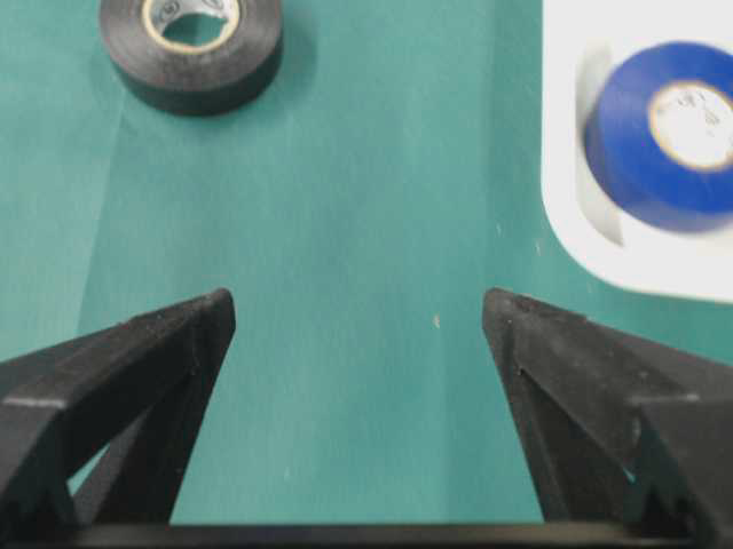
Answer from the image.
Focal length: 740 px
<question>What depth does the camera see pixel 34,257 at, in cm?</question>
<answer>~26.9 cm</answer>
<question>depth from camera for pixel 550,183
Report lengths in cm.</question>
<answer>~24.7 cm</answer>
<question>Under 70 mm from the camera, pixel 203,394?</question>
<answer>no</answer>
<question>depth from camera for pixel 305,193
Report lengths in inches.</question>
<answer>~11.2 in</answer>
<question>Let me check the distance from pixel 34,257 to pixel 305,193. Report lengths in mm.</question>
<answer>~101 mm</answer>
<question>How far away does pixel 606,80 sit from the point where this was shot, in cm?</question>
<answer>~28.9 cm</answer>
